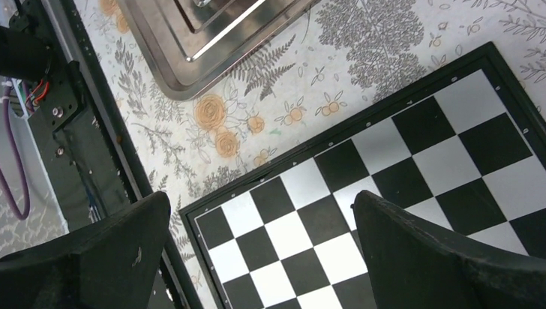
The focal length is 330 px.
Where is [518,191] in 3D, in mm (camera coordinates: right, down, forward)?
(175, 27, 234)

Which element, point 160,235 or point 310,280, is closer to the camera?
point 160,235

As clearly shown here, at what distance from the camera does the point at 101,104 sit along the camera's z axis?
0.421m

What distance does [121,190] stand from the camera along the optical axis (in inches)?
15.76

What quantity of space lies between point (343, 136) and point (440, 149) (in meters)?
0.076

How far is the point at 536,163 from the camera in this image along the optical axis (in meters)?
0.231

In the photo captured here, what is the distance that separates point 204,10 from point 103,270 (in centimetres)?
33.2

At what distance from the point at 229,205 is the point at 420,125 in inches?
7.37

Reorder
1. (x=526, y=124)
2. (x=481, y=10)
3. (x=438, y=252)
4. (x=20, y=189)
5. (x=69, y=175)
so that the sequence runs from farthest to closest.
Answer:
1. (x=20, y=189)
2. (x=69, y=175)
3. (x=481, y=10)
4. (x=526, y=124)
5. (x=438, y=252)

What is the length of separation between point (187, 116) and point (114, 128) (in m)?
0.119

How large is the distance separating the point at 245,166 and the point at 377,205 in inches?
8.94

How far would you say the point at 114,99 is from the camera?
0.412 metres

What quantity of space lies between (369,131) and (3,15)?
58.3 cm

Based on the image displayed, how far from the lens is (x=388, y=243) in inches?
4.33

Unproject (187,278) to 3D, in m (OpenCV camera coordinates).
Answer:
(-0.100, 0.144, 0.370)

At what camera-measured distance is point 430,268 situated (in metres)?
0.083

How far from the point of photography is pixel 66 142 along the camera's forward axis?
434 millimetres

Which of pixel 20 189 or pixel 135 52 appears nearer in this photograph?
pixel 135 52

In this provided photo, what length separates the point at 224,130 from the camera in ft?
1.142

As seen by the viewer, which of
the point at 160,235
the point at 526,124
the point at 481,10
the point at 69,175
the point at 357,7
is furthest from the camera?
the point at 69,175

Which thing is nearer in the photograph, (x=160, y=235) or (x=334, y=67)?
(x=160, y=235)

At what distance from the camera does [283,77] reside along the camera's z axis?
0.323 m

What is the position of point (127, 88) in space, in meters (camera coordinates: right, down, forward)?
(-0.182, -0.082, 0.400)
